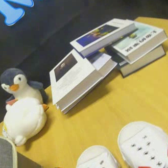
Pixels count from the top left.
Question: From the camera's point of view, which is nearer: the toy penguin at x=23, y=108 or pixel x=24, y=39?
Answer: the toy penguin at x=23, y=108

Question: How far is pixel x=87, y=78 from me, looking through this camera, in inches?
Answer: 18.7 in

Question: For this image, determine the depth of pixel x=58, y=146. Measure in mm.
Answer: 436 mm

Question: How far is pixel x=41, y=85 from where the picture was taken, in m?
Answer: 0.625 m

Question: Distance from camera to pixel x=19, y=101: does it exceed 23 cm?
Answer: yes

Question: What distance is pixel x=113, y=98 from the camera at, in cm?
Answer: 48.1 cm

